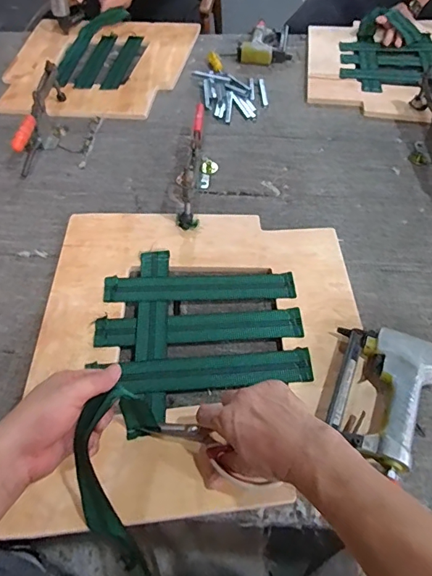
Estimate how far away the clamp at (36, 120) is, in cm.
95.3
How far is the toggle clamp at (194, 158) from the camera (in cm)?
83.8
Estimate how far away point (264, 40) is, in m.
1.200
